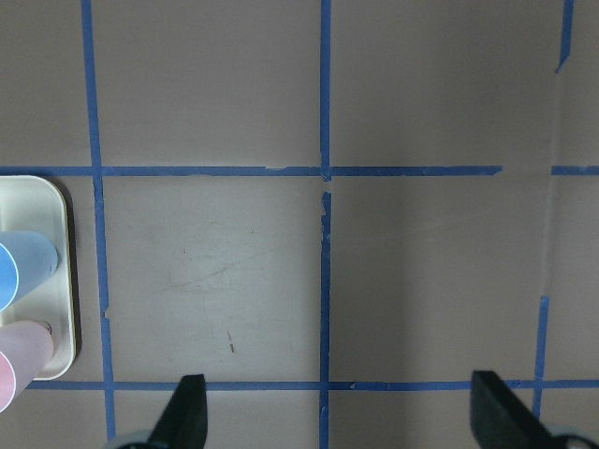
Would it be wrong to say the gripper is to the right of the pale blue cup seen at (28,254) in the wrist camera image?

No

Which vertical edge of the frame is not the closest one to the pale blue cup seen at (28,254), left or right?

Right

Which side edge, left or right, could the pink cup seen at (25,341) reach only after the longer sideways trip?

Right

